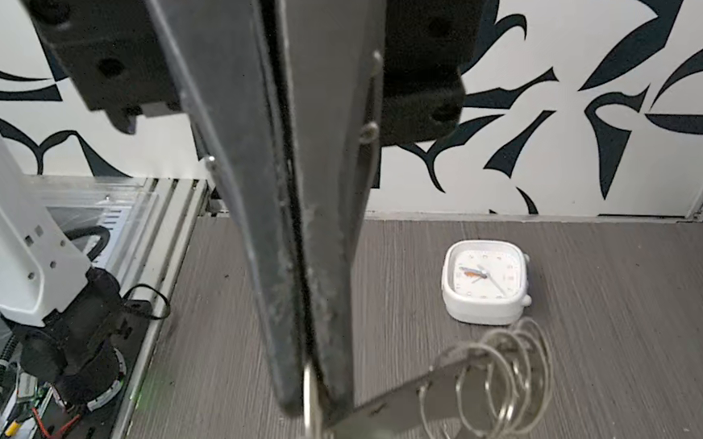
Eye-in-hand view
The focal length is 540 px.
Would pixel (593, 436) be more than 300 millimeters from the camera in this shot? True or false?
True.
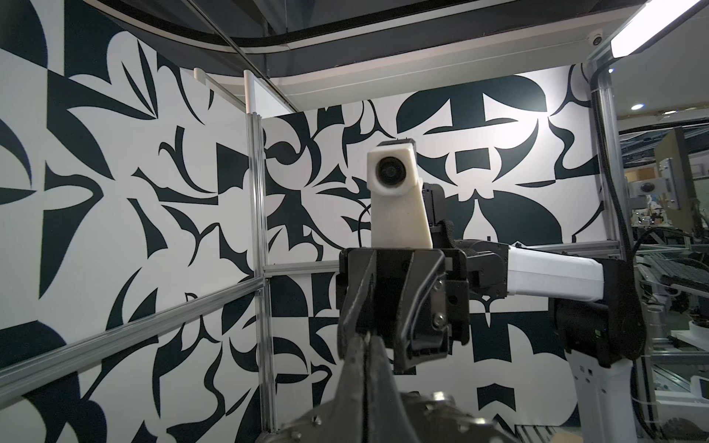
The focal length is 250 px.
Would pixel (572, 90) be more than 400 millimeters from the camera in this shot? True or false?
True.
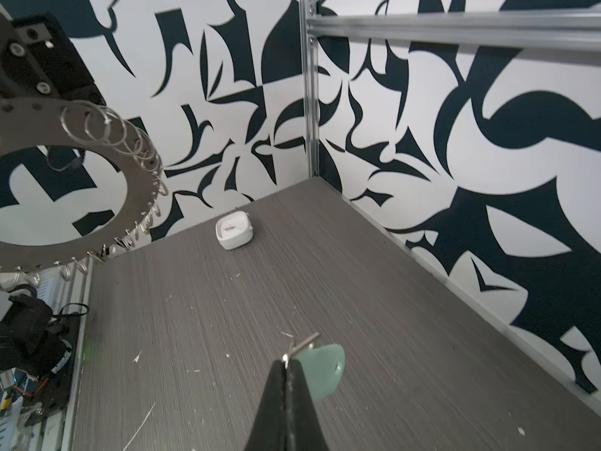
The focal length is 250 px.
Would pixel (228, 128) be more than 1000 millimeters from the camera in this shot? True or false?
False.
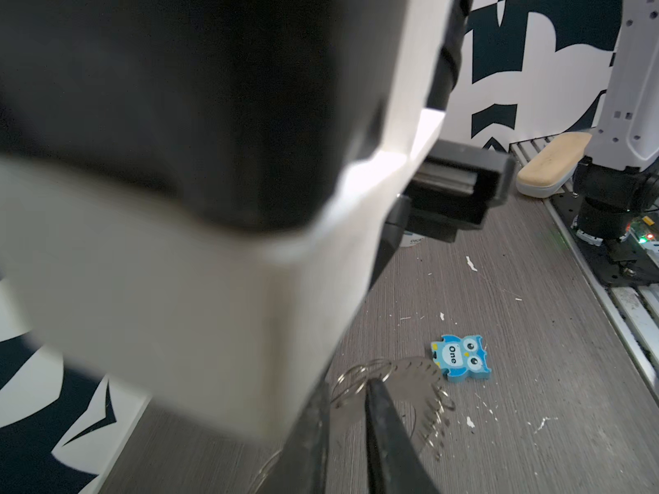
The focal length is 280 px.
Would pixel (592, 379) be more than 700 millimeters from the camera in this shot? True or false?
False.
